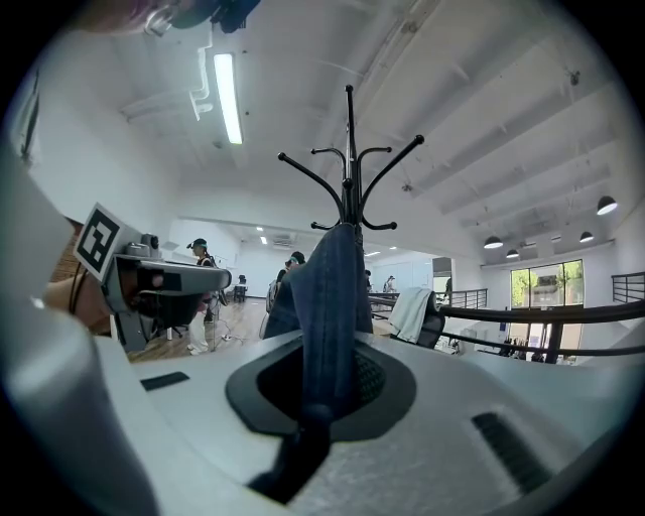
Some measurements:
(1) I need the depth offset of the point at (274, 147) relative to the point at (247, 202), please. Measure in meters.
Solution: around -0.43 meters
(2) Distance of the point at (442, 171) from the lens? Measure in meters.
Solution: around 2.56 meters
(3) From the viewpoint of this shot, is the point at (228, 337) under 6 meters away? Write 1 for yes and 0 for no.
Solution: 1
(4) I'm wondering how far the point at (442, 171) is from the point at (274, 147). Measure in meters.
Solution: around 3.50 meters
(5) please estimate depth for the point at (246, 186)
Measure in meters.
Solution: around 2.80 meters
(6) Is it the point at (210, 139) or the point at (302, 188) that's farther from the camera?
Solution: the point at (302, 188)
